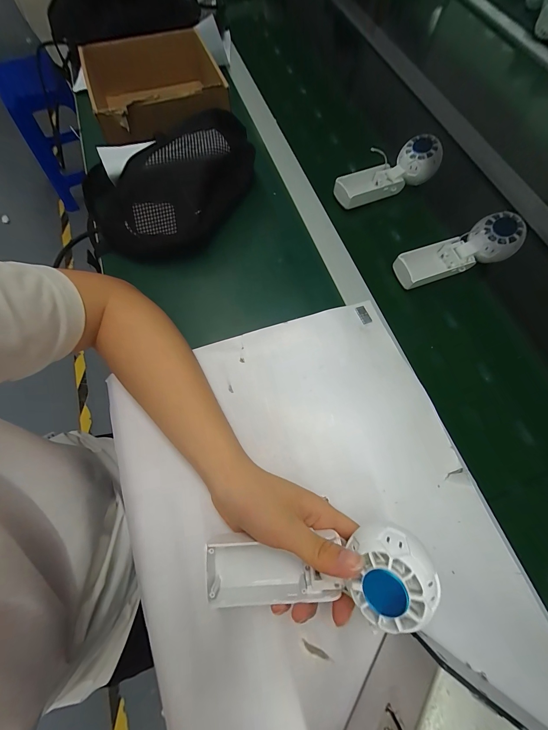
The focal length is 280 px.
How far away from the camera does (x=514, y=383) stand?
35.3 cm

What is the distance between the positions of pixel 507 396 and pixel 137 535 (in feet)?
1.437

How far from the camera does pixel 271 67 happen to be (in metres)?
0.581

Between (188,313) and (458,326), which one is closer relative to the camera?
(458,326)

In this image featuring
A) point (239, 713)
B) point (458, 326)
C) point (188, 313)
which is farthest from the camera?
point (188, 313)

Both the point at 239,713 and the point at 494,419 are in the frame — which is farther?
the point at 494,419

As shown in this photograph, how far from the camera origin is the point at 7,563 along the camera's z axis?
214mm

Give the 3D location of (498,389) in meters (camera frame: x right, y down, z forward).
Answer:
(0.270, 0.030, 0.339)

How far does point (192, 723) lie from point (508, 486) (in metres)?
0.362

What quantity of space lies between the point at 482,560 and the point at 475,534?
22mm

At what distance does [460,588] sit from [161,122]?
0.708 meters

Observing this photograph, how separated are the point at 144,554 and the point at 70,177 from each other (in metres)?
2.017

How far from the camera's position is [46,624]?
0.241 metres

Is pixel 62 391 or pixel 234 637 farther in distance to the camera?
pixel 62 391

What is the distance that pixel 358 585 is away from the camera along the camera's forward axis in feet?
0.624

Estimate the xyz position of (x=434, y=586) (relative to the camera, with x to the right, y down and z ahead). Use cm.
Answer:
(10.3, 14.3, 18.2)

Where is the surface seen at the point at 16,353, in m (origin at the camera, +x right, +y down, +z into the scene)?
(-0.196, -0.009, 0.214)

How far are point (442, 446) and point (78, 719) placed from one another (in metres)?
1.225

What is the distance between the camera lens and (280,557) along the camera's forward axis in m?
0.246

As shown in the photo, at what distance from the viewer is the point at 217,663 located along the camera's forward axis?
0.236m

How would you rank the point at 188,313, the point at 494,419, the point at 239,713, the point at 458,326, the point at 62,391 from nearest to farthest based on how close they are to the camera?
the point at 239,713 → the point at 494,419 → the point at 458,326 → the point at 188,313 → the point at 62,391

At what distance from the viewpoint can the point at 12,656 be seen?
19.9cm

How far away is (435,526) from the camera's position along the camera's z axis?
10.92 inches
